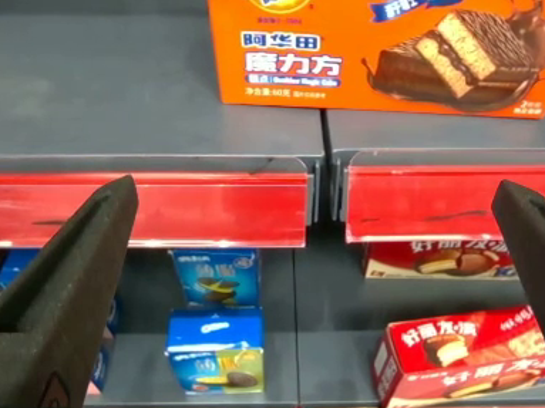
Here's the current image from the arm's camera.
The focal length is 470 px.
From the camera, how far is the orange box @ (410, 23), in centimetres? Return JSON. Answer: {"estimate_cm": 20.8}
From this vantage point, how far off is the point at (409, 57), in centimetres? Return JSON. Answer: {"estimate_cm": 22.1}
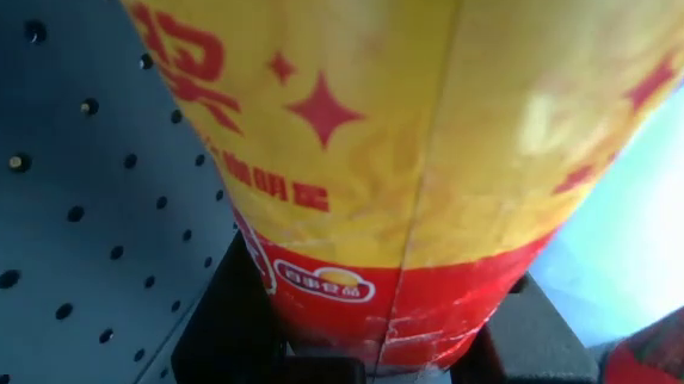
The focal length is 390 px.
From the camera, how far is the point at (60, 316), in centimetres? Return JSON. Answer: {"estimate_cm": 12.6}
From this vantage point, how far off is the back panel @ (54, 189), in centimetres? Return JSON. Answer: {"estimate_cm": 11.1}
